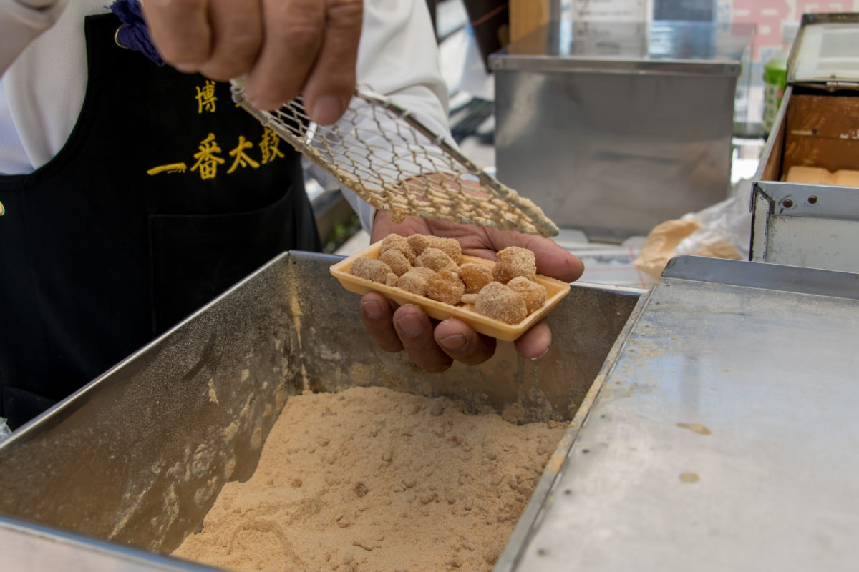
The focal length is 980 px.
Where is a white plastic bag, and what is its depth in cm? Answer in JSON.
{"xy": [701, 233], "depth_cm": 86.2}
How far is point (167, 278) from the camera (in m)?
0.74
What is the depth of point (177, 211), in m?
0.73
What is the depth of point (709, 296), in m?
0.58
